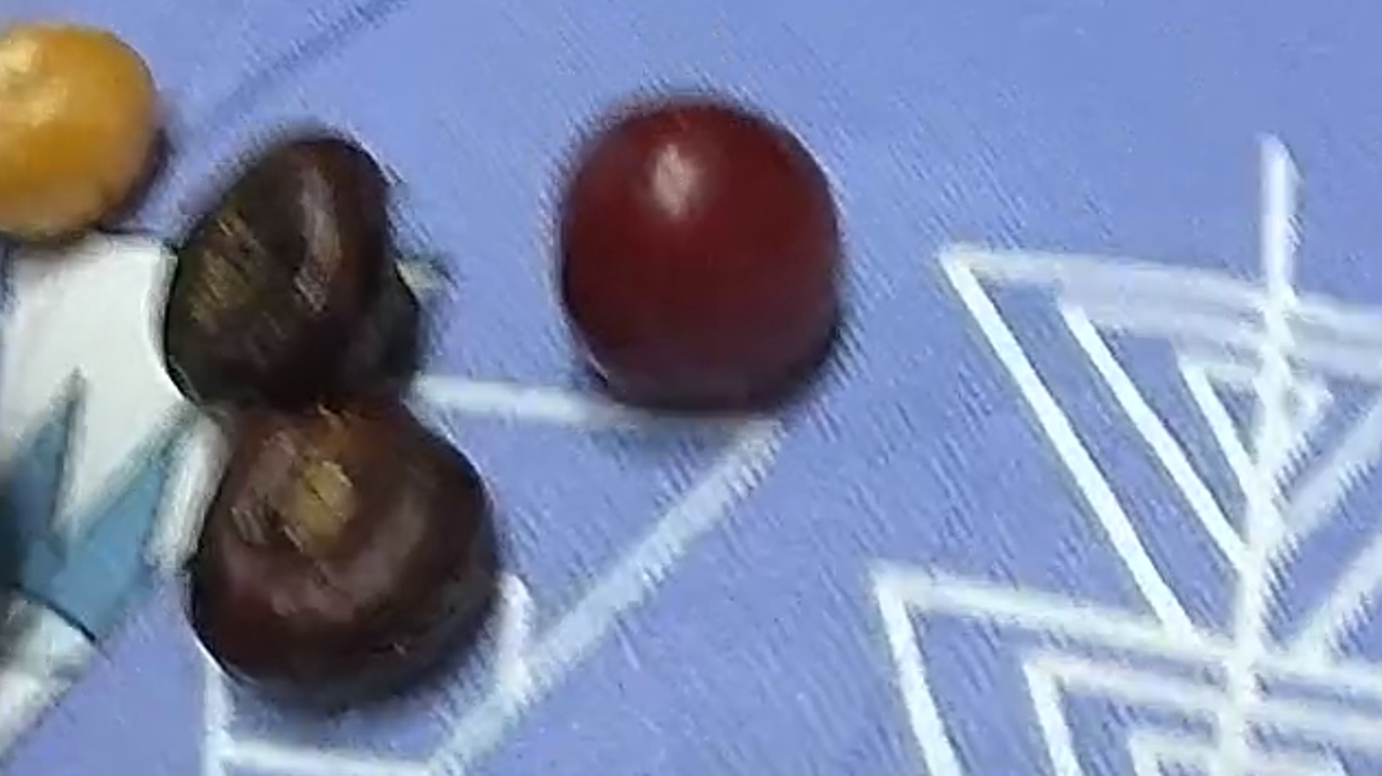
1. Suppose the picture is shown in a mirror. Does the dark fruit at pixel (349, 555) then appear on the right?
Yes
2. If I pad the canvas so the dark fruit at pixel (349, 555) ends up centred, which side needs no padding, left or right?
Right
